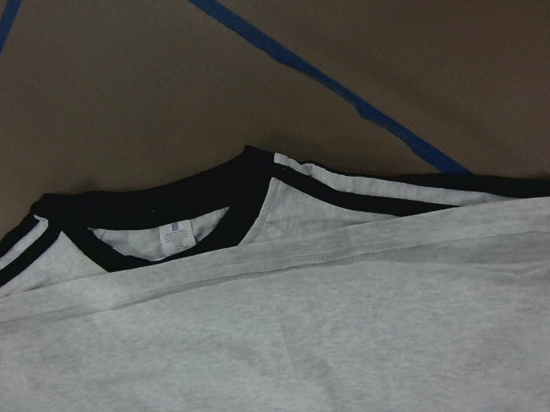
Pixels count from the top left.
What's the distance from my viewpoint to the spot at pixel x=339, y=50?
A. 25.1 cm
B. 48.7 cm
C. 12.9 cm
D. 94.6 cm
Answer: A
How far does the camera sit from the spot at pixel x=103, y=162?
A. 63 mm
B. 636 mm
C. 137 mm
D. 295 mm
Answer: D
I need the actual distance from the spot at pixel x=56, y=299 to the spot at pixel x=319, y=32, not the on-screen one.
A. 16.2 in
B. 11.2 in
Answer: B
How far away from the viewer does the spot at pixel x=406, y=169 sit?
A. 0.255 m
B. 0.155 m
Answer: A
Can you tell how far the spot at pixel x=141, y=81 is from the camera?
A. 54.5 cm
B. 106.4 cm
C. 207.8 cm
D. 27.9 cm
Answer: D
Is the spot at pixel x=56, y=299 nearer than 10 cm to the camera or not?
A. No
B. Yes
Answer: A
